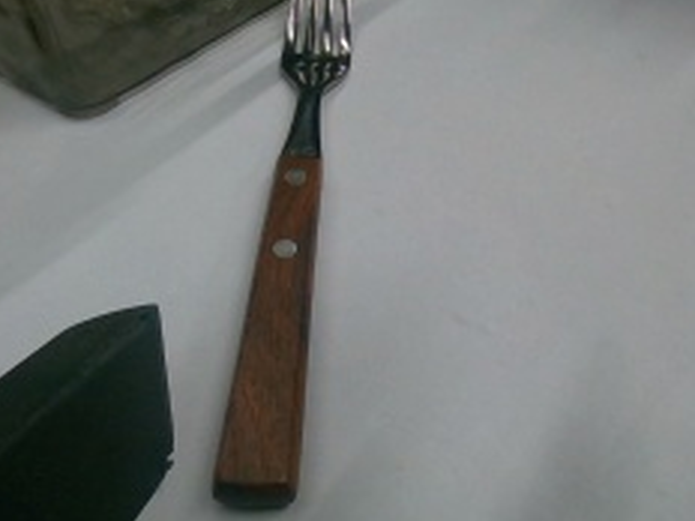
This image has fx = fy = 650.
does the camera sit more than 6.2 cm from the fork @ (286, 288)
Answer: Yes
Which one's nearer, the spot at (453, 172) or the spot at (127, 279)? Tell me briefly.
Answer: The spot at (127, 279) is the nearer one.
Figure out whether the spot at (307, 64) or the spot at (52, 396) is nearer the camera. Tell me briefly.
Answer: The spot at (52, 396), it seems.
Range to the spot at (172, 498) (centimetres)? Tell me briefly.
Answer: Its depth is about 13.0 cm.
Give me the range from the camera to the spot at (250, 489). [centimetres] Tell me briefly.
Answer: Depth: 12.4 cm.
Find the depth of the spot at (390, 106). [centimetres] Tell me briefly.
Answer: The spot at (390, 106) sits about 22.2 cm away.
For the log: distance between the fork @ (286, 288) and the spot at (172, 498) (centimetres)? Tell me briefly.
Answer: I get 5.1 cm.
Compute the norm of the vector from the spot at (52, 396) to the spot at (127, 279). [centimetres] Tell me briefly.
Answer: 10.4 cm
